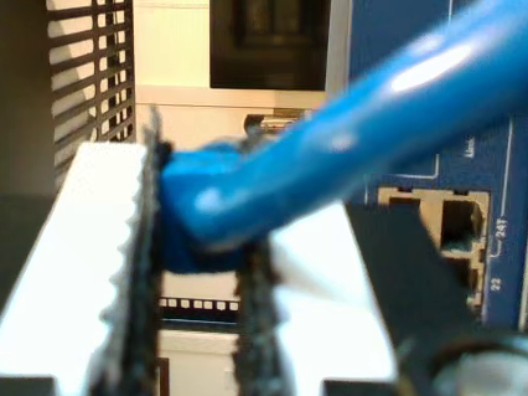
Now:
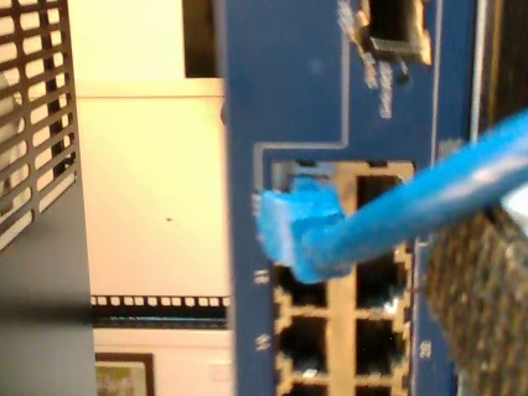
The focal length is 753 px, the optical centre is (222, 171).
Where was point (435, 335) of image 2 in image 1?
hidden
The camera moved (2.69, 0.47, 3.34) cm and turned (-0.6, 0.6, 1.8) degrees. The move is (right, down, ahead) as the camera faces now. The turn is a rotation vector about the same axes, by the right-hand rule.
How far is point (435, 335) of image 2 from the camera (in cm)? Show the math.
Same point in image 1: hidden, so can't triangulate
Estimated depth ≈ 19.2 cm
